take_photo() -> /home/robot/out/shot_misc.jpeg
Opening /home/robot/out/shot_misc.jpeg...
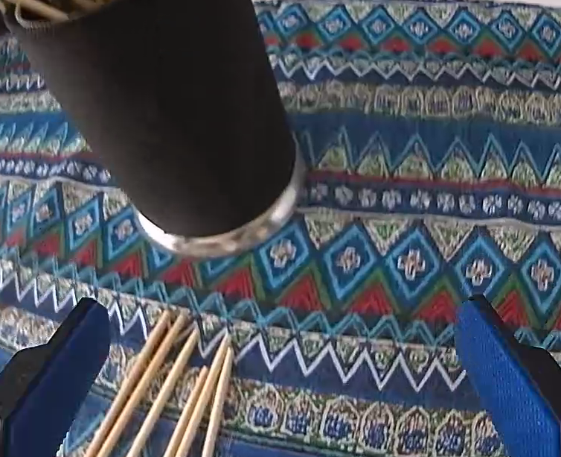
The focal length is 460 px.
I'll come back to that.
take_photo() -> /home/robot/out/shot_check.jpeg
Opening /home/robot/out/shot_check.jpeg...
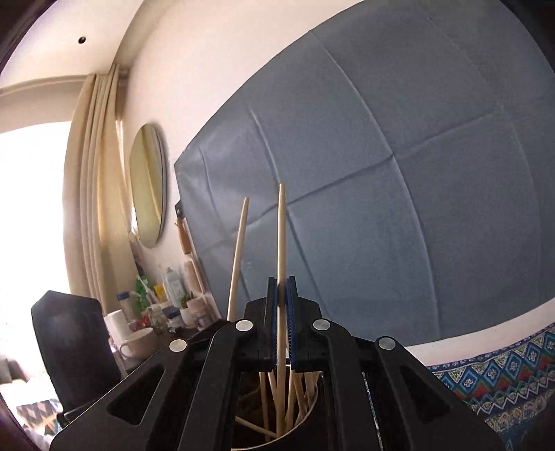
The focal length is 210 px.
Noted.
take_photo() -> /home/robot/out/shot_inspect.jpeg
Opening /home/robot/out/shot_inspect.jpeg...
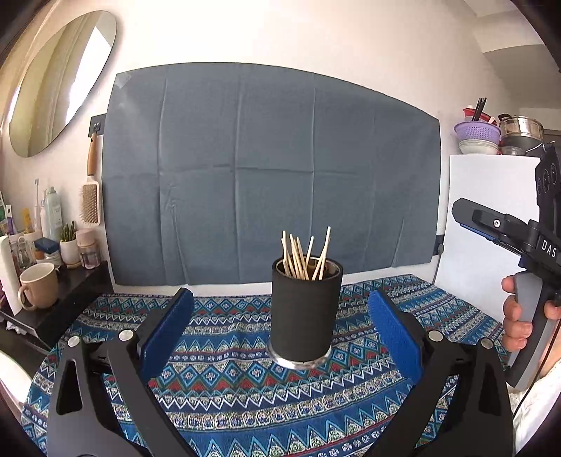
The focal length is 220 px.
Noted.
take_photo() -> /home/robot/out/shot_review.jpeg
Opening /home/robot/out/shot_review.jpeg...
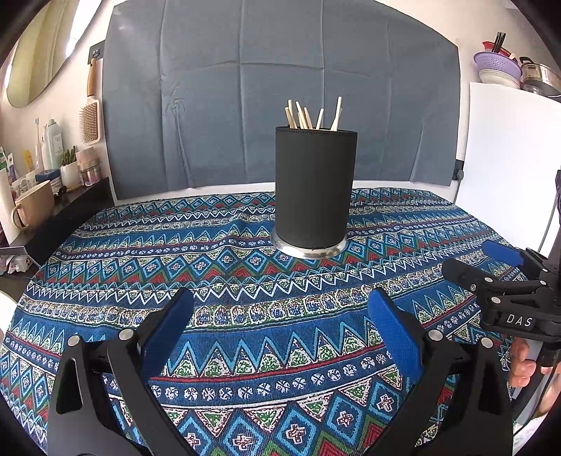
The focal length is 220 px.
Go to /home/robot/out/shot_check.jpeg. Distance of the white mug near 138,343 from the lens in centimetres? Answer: ~42.2 cm
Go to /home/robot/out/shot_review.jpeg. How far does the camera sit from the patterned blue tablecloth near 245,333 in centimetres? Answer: ~18.0 cm
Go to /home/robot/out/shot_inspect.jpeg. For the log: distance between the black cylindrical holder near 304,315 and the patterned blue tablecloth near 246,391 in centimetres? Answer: ~14.5 cm
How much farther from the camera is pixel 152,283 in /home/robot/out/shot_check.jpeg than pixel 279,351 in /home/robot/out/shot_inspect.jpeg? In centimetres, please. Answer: 62.3 cm
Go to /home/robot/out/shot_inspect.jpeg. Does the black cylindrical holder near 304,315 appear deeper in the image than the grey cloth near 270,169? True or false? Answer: false
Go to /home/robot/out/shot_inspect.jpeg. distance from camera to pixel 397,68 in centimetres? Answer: ~55.2 cm
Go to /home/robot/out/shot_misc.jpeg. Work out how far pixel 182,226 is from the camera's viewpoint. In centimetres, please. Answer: ~25.4 cm
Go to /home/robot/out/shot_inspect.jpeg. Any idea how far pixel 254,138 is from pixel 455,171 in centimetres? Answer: ~82.2 cm
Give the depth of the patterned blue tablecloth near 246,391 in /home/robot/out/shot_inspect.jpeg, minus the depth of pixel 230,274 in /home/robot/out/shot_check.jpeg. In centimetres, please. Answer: -28.6 cm
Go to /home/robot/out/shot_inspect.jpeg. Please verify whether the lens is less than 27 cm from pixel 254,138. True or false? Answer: false
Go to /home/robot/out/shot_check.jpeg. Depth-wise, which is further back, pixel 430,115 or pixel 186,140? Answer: pixel 186,140
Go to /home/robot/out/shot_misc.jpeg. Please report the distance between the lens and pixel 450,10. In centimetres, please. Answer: ~33.3 cm
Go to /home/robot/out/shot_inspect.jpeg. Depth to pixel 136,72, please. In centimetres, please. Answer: ~37.9 cm
